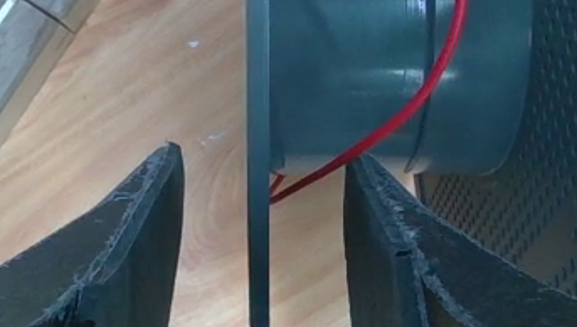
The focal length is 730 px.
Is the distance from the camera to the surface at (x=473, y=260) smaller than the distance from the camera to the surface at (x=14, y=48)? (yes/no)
Yes.
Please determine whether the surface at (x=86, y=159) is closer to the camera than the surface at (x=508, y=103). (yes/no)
No.
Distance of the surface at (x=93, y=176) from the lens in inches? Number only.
12
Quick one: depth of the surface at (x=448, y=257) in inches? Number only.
4
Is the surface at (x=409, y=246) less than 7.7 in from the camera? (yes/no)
Yes.
